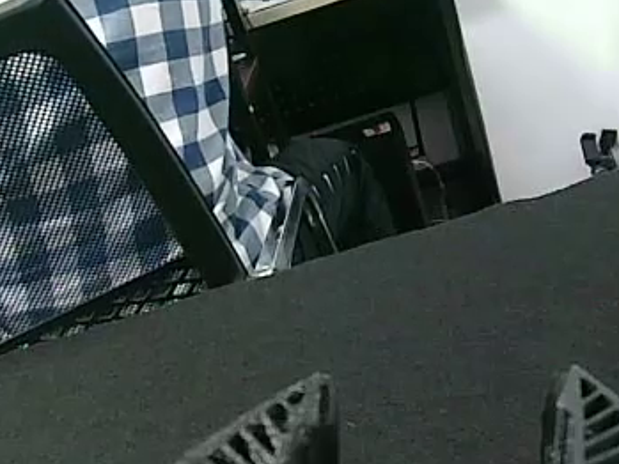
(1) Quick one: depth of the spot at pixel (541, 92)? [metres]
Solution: about 1.253 metres
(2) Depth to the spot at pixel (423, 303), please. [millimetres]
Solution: about 366 millimetres
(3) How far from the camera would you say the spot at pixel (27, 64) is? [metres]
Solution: about 0.564 metres
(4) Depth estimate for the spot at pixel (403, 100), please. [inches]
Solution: about 47.5 inches
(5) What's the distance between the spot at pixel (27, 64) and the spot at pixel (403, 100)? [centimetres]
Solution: about 72.7 centimetres
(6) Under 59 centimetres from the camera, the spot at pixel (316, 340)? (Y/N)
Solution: Y
